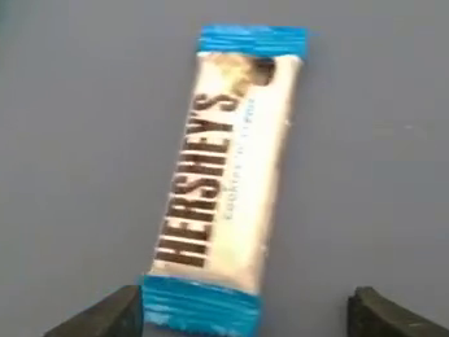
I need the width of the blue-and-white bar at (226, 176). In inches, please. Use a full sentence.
The span of the blue-and-white bar at (226, 176) from edge to edge is 1.1 inches.
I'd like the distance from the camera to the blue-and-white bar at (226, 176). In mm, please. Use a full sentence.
The estimated depth of the blue-and-white bar at (226, 176) from the camera is 118 millimeters.
